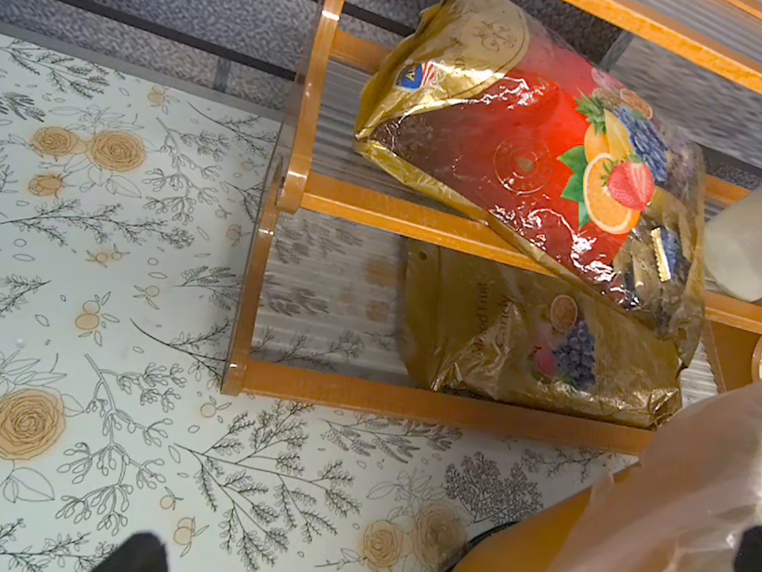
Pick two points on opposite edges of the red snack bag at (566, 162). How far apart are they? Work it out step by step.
Real size ~ 22.1 cm
Opposite edges: (394, 52), (700, 248)
Size in pixels = sqrt((700 - 394)**2 + (248 - 52)**2) = 363 px
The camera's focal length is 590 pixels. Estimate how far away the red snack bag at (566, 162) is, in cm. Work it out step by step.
Distance from the camera = focal length * real size / size in pixels = 590 * 22.1 / 363 = 35.9 cm
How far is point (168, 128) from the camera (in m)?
0.492
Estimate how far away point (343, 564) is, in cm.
36.5
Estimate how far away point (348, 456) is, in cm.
40.5
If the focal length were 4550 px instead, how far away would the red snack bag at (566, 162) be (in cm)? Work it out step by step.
Distance from the camera = focal length * real size / size in pixels = 4550 * 22.1 / 363 = 277.0 cm
